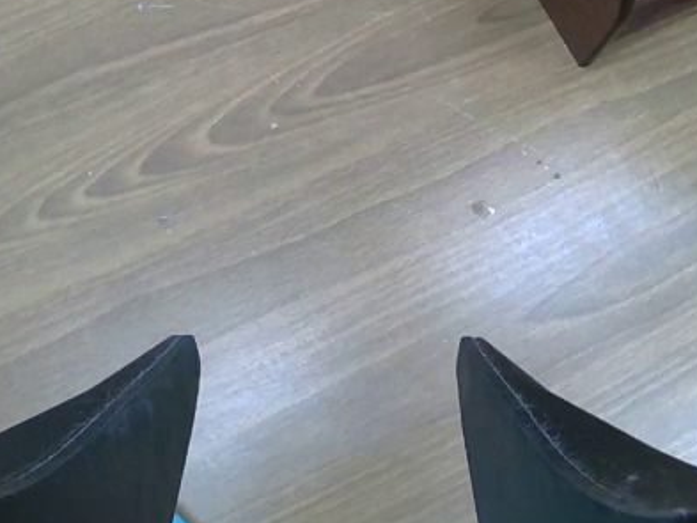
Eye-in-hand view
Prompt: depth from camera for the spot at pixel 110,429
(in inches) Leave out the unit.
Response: 3.8

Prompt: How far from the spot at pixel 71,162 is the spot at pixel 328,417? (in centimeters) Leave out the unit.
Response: 17.1

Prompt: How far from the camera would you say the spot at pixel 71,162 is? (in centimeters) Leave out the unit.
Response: 33.2

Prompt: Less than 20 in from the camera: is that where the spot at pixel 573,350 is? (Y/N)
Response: Y

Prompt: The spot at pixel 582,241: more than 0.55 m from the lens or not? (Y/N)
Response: N

